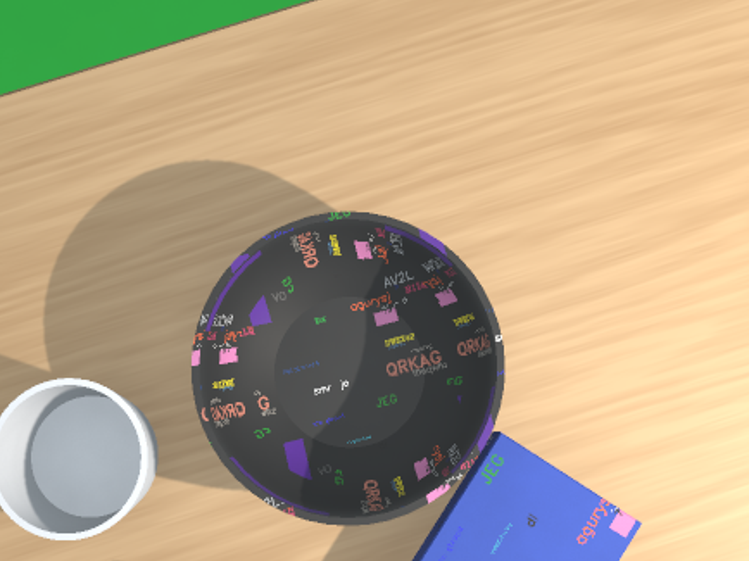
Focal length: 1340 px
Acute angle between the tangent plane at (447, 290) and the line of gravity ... 27°
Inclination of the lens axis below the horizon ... 84°
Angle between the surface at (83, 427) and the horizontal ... 0°
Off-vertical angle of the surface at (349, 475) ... 44°
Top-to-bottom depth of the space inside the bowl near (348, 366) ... 2.3 inches
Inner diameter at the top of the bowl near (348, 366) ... 5.4 inches
